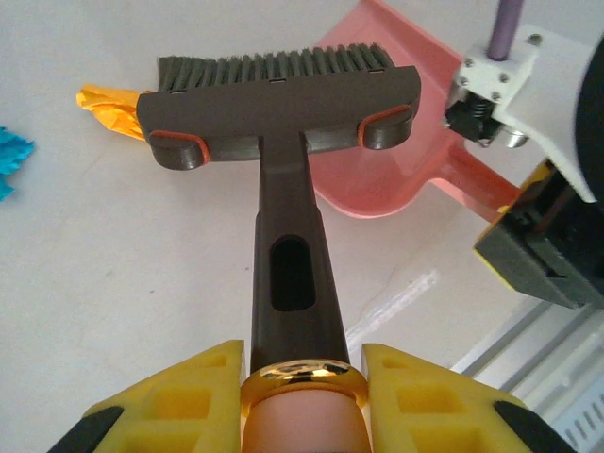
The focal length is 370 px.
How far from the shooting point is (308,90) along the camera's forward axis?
0.601 ft

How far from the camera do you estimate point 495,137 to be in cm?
16.3

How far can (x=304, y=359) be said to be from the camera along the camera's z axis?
84mm

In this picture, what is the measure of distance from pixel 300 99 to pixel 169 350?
16.8 cm

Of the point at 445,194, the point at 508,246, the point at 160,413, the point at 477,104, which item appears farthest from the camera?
the point at 445,194

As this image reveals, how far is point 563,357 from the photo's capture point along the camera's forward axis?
0.293 metres

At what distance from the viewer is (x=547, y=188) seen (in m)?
0.165

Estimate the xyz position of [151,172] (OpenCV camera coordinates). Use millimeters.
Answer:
(-96, -34, 235)

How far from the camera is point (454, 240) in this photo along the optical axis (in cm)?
28.0

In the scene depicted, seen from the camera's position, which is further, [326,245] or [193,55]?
[193,55]

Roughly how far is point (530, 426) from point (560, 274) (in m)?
0.121

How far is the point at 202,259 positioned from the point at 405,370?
18.3 cm

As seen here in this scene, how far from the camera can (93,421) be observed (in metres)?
0.065

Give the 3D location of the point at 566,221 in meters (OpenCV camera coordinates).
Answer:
(0.105, -0.002, 0.146)

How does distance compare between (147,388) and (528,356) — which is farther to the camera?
(528,356)

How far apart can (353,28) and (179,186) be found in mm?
173

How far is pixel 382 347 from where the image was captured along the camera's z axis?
0.085m

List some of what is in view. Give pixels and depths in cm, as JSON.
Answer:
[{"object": "brush", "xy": [283, 94], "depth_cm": 18.1}]
